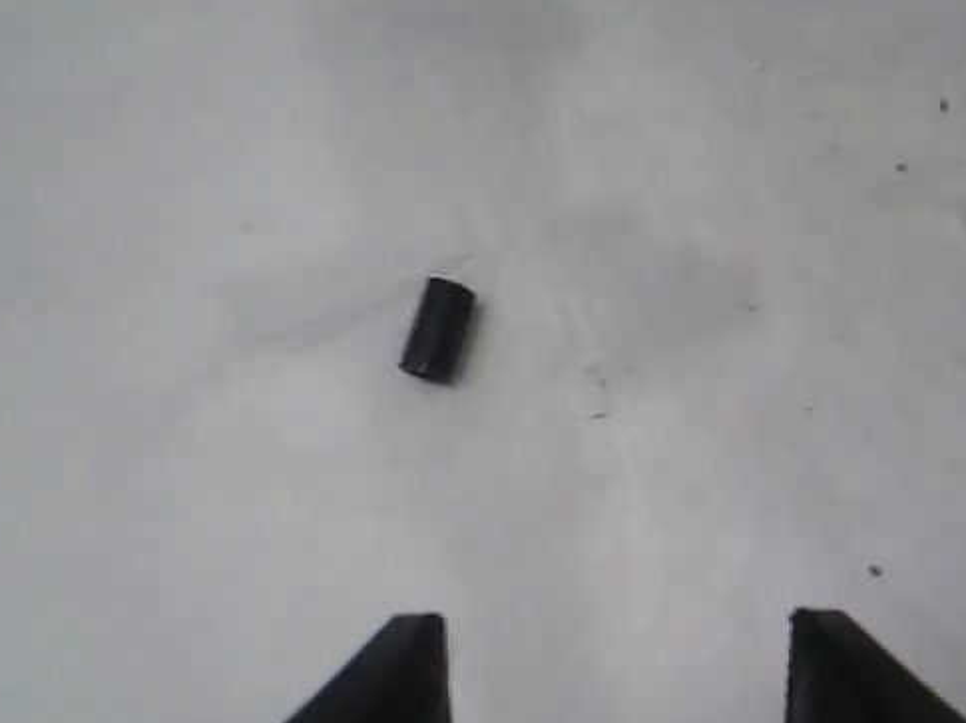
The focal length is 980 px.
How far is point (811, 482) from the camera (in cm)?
35.6
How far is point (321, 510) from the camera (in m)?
0.342
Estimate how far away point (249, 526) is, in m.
0.340
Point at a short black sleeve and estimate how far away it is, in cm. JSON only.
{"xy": [441, 329], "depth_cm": 33.8}
